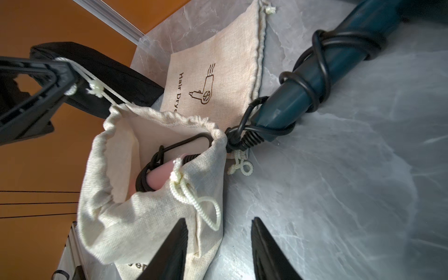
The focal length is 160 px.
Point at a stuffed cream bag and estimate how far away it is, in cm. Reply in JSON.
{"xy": [125, 229], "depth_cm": 11.9}
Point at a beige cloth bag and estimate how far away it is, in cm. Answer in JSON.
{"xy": [213, 80], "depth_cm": 26.7}
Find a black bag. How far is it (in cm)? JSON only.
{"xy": [133, 85], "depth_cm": 35.0}
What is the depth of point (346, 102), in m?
0.14
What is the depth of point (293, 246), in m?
0.14
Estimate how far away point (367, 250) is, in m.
0.11
